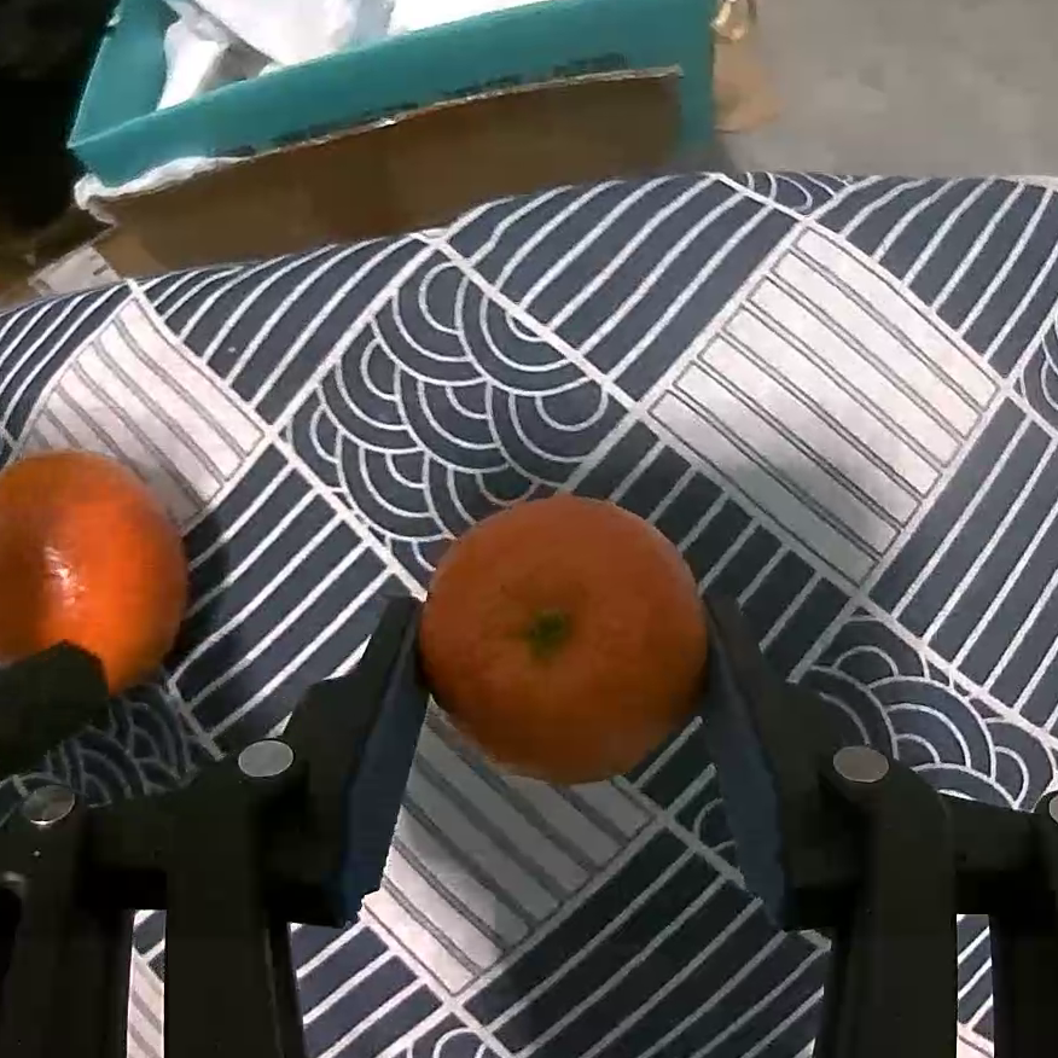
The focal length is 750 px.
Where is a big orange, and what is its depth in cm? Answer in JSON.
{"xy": [562, 637], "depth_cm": 9.6}
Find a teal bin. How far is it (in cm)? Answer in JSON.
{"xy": [655, 21], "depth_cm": 32.1}
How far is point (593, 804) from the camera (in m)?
0.165
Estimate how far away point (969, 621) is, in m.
0.165
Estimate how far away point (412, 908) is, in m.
0.157
